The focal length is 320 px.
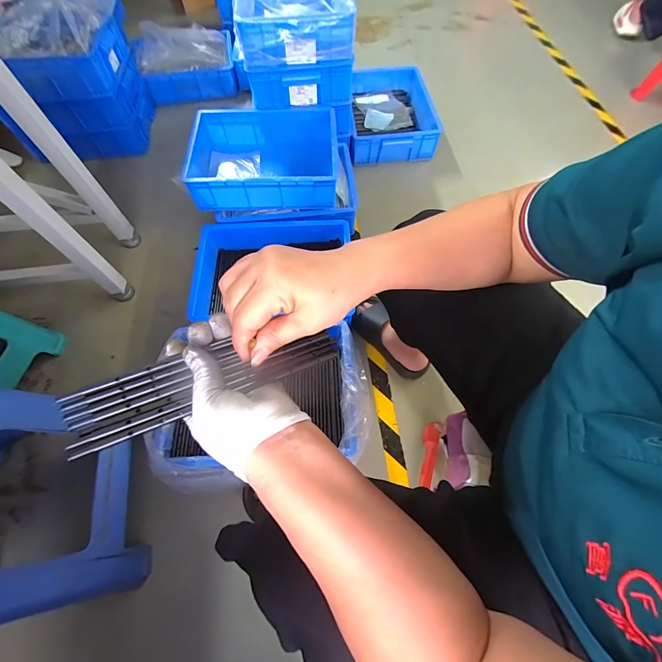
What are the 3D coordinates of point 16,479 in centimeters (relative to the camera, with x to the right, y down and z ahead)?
(-70.6, 33.3, 72.8)

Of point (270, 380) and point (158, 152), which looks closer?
point (270, 380)

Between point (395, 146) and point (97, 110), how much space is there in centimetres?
98.9

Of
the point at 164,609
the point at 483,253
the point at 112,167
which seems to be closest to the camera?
the point at 483,253

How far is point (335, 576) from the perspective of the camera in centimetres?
21.5

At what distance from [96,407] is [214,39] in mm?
1800

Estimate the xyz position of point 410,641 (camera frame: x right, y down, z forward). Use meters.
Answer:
(0.049, 0.192, 0.201)

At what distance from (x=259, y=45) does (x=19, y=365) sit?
1.010 m

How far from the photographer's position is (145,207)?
1365 millimetres

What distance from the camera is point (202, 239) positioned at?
91.6 cm

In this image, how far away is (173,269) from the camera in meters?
0.992

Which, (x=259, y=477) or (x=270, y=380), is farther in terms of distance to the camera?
(x=270, y=380)

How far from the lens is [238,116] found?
3.304 ft

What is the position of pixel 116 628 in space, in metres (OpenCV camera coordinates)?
(-0.453, 0.627, 0.684)

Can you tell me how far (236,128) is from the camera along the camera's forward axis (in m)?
1.023

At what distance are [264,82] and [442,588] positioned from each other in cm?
117.1

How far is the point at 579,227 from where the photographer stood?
0.246m

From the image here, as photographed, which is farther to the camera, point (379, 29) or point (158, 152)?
point (379, 29)

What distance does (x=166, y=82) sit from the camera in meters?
1.333

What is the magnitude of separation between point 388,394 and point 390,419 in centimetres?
6.2

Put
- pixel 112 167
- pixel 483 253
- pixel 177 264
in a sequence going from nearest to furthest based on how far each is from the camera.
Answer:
1. pixel 483 253
2. pixel 177 264
3. pixel 112 167

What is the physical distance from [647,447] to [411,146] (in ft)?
3.895

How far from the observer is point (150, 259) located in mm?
966
